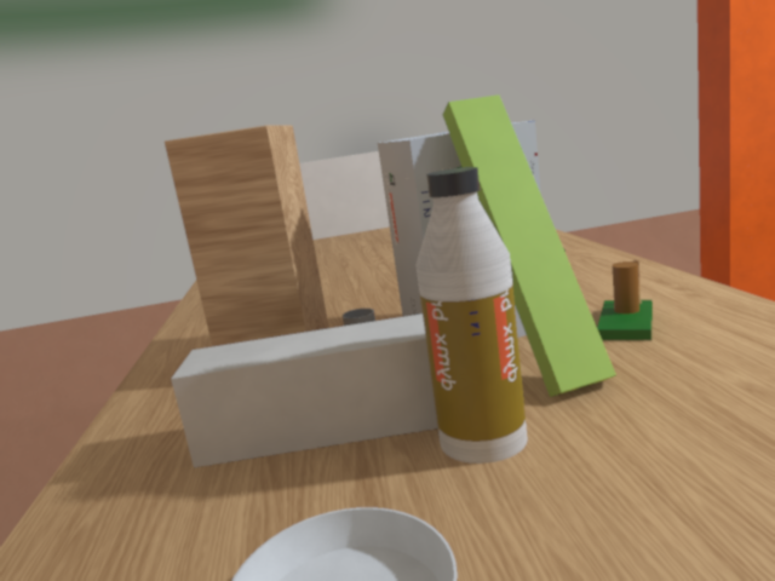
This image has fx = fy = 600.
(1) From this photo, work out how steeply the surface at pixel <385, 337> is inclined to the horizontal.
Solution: 1 deg
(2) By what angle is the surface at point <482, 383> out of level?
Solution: 90 deg
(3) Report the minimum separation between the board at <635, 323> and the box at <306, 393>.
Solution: 6 inches
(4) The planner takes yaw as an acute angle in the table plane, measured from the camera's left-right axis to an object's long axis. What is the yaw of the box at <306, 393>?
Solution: 3 deg
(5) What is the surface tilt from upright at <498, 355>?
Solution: 0 deg
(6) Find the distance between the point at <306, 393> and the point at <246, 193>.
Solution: 8 inches
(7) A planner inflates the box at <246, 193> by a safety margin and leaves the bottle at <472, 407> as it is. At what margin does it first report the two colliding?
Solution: 7 inches
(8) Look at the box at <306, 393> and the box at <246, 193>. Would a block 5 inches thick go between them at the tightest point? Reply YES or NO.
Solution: NO
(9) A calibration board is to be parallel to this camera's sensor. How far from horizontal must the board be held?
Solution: 75 deg
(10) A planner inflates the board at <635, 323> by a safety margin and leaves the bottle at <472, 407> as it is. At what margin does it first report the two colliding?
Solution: 6 inches
